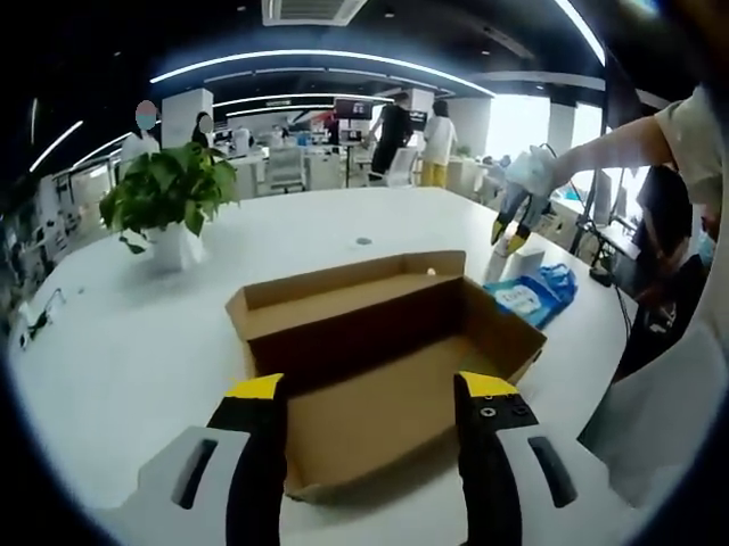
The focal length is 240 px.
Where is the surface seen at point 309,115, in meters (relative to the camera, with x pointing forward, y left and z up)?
(5.205, 1.679, 4.094)

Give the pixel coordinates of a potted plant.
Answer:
[171,193]

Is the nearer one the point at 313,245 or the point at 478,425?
the point at 478,425

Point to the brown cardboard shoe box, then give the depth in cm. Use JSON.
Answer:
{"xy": [376, 341], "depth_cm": 29.1}

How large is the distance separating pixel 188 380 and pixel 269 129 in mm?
6584

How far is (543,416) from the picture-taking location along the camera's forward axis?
0.209m

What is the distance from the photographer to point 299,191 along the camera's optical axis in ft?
9.870

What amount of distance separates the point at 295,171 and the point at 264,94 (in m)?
3.941

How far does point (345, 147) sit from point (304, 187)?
0.961 m

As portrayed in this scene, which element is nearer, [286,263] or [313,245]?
[286,263]

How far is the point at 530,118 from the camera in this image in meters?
3.411

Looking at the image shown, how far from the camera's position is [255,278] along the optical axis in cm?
44.3

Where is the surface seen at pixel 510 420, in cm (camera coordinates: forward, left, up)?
(6.5, -5.0, -5.4)

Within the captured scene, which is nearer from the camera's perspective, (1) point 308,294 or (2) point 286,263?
(1) point 308,294

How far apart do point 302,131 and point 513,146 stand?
501.6 centimetres

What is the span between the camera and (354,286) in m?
0.418

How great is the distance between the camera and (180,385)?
0.717 feet

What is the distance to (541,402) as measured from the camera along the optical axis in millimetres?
229

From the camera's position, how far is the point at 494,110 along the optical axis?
4.100 m
